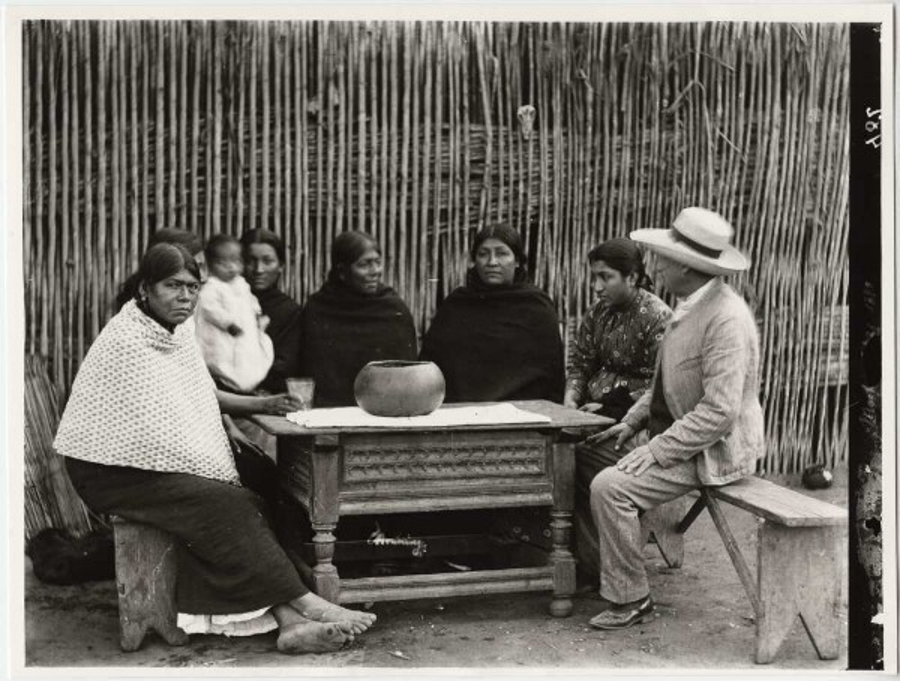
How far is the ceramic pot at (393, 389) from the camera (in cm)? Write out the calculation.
Edges: (353, 388), (445, 388)
Physical span ≈ 34.9 cm
Span in the image = 445 - 353 = 92 px
Focal length ≈ 1210 px
Distance from the camera = focal length × physical span / span in the image = 1210 × 34.9 / 92 = 459.0 cm
